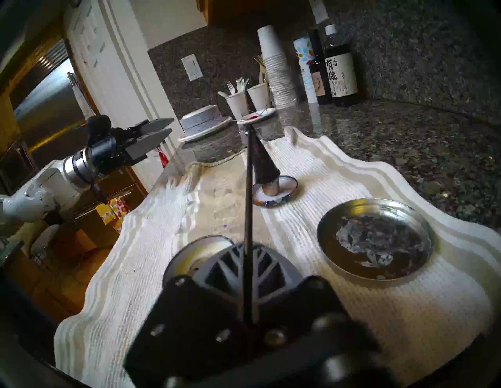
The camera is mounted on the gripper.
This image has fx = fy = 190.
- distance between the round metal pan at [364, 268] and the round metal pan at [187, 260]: 129 mm.
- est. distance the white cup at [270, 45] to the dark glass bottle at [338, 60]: 315 mm.
